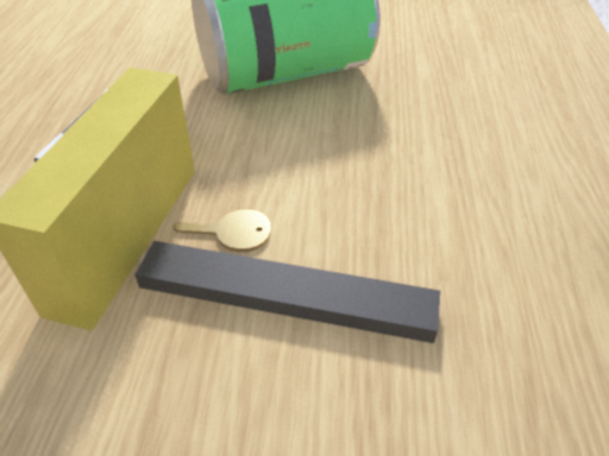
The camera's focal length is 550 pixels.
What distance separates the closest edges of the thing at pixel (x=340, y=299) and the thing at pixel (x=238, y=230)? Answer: 0.01 metres
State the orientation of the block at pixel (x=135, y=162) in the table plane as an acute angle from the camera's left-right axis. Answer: 74 deg
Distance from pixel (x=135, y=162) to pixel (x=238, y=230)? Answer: 0.06 metres
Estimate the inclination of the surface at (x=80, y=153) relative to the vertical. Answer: 90 deg
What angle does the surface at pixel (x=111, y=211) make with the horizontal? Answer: 90 deg
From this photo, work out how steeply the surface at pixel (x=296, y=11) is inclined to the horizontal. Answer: 54 deg
